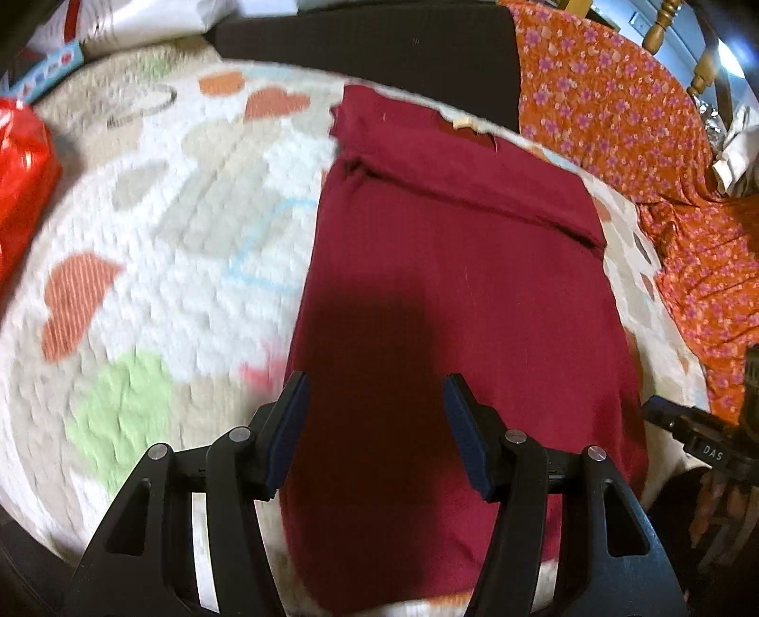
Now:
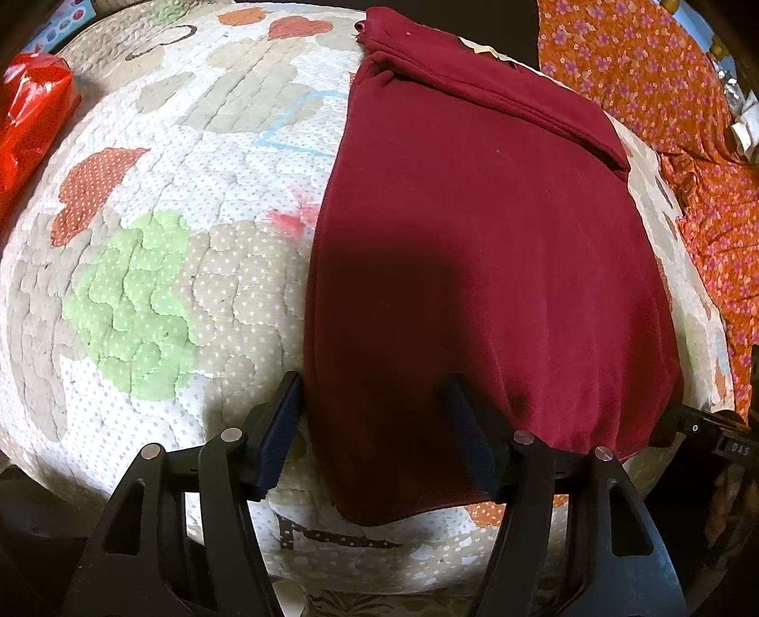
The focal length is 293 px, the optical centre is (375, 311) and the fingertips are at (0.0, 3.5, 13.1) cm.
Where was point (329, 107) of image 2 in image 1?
[298, 224]
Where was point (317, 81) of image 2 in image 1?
[288, 185]
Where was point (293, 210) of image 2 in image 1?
[263, 364]
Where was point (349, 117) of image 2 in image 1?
[317, 239]
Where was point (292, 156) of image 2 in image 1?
[260, 294]
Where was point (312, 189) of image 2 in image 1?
[279, 338]
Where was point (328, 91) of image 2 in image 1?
[298, 200]
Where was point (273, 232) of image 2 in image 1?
[246, 388]
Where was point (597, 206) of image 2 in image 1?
[567, 306]
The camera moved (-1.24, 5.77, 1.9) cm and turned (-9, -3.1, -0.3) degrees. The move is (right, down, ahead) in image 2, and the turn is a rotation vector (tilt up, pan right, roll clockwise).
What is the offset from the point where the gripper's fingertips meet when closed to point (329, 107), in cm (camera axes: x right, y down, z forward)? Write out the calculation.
Same point in image 1: (298, 224)
Lens distortion: too large to triangulate
Depth ≈ 18.8 cm
Right of the camera ≈ -3.6 cm
Down from the camera ≈ -16.0 cm
From the fingertips = (right, down, depth) - fingertips = (-3.6, -16.0, 18.8) - (0.0, 3.5, 13.1) = (-3.6, -19.5, 5.7) cm
Would closing now pinch that exact spot? no
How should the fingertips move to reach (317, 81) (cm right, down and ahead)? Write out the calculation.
Same point in image 1: (288, 185)
Lens distortion: too large to triangulate
Depth ≈ 19.9 cm
Right of the camera ≈ -5.2 cm
Down from the camera ≈ -20.6 cm
From the fingertips = (right, down, depth) - fingertips = (-5.2, -20.6, 19.9) - (0.0, 3.5, 13.1) = (-5.2, -24.1, 6.8) cm
Would closing now pinch that exact spot? no
